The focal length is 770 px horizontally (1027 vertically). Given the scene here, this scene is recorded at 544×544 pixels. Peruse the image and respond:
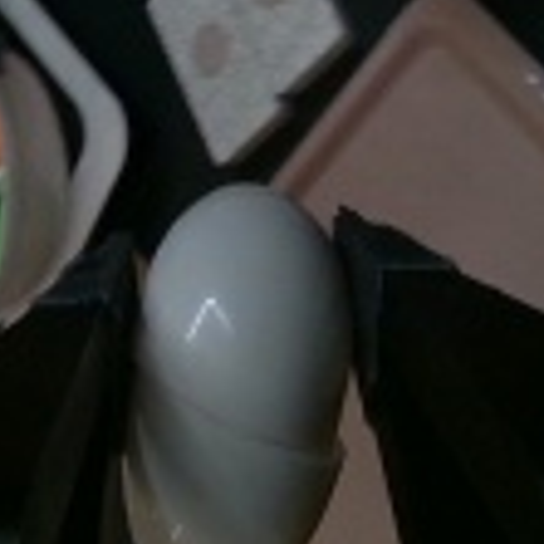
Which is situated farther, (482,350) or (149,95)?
(149,95)

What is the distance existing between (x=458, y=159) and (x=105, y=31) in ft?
0.593

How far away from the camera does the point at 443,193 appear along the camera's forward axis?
0.323 meters

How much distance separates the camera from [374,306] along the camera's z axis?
122 millimetres

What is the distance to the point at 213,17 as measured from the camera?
0.339 meters

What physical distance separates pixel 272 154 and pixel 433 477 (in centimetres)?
24.1

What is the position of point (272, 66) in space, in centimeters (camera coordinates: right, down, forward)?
(0.0, -6.7, 33.0)

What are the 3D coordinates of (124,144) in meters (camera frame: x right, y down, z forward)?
(-0.068, -0.044, 0.351)

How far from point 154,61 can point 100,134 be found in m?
0.041

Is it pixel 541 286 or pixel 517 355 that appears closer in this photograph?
pixel 517 355

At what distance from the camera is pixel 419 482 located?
4.69 inches

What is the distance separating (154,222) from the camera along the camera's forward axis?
377 millimetres

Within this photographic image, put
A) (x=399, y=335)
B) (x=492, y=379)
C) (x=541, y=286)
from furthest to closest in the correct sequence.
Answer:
(x=541, y=286) > (x=399, y=335) > (x=492, y=379)

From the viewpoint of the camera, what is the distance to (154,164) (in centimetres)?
37.4

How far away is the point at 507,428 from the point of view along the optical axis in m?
0.083

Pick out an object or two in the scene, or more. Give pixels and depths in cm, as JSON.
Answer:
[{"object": "smooth white egg", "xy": [232, 389], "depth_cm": 11.4}]

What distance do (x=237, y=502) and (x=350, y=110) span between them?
8.96 inches

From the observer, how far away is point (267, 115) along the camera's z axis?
0.332 m
